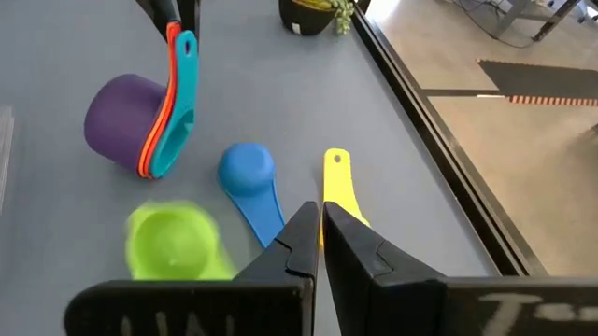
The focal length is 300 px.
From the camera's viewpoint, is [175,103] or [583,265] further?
[583,265]

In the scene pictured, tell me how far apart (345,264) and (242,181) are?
0.231m

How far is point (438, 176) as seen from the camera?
0.391m

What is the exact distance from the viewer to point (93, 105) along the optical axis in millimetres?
240

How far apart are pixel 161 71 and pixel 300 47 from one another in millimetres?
222

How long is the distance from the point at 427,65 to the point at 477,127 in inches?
24.29

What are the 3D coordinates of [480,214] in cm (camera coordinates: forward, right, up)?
(35.0, 21.3, -5.5)

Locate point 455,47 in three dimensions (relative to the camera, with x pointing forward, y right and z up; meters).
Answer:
(2.525, 1.329, 1.001)

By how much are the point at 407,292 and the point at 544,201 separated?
6.891 ft

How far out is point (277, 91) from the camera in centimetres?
42.2

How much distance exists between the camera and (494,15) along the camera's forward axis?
9.786 ft

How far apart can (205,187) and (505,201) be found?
1.761 metres

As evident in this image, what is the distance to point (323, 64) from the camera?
19.07 inches

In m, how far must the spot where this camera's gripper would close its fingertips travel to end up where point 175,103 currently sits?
0.189

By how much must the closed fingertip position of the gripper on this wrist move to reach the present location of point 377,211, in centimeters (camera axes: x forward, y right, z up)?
(22.8, 7.9, -3.1)

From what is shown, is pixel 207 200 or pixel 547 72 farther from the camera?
pixel 547 72

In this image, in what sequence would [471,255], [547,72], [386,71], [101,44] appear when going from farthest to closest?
[547,72] → [386,71] → [101,44] → [471,255]

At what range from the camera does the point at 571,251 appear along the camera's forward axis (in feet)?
4.851

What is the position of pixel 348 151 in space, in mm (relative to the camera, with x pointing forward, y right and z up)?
(381, 64, 19)

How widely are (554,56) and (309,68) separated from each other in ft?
11.406

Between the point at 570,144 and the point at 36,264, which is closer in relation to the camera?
the point at 36,264

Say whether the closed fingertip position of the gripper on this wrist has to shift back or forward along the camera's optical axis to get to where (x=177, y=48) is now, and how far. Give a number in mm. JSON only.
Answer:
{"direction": "forward", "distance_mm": 115}

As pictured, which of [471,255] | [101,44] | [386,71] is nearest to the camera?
[471,255]

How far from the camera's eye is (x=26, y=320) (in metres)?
0.216

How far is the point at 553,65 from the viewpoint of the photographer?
2.712m

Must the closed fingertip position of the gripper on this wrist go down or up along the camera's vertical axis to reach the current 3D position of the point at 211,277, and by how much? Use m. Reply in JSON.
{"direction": "down", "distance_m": 0.076}

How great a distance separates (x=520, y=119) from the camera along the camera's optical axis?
6.872 feet
